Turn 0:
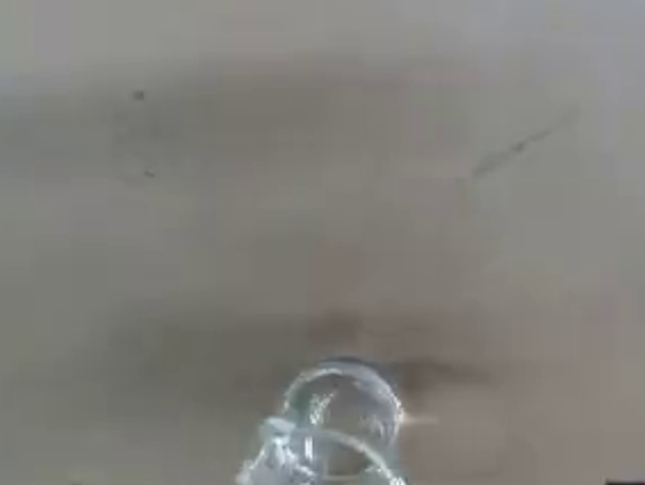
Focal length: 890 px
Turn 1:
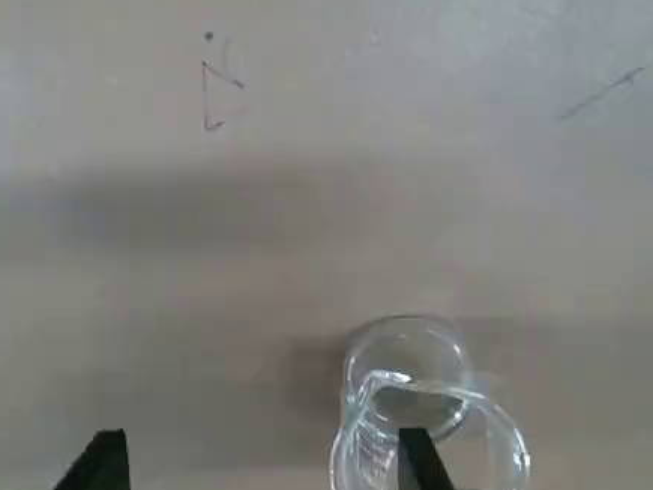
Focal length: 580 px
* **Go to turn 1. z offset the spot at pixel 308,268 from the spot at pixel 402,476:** 62 mm
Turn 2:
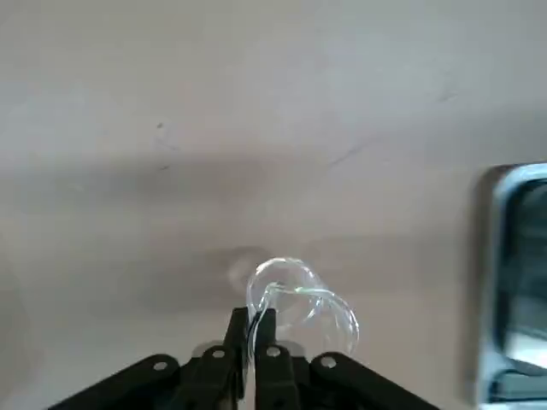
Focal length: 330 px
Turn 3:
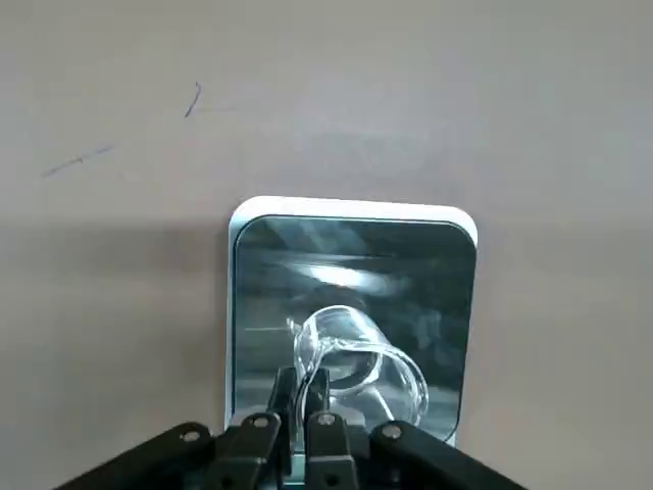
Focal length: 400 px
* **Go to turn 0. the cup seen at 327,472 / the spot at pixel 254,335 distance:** 58 mm
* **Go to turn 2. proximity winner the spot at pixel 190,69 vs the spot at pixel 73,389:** the spot at pixel 190,69
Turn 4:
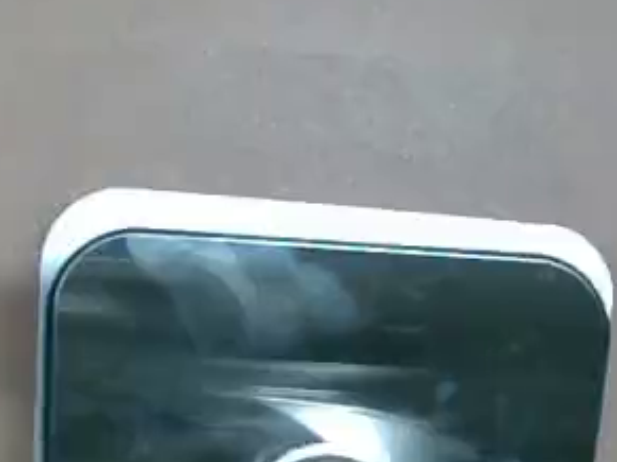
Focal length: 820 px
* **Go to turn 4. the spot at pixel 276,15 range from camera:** 220 mm
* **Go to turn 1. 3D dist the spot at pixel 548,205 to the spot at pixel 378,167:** 56 mm
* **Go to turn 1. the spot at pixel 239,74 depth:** 186 mm
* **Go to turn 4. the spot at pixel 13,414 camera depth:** 214 mm
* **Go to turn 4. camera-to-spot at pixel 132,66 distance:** 216 mm
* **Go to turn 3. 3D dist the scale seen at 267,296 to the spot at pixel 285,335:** 24 mm
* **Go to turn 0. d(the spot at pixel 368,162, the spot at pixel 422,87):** 31 mm
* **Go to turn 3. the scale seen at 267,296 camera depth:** 218 mm
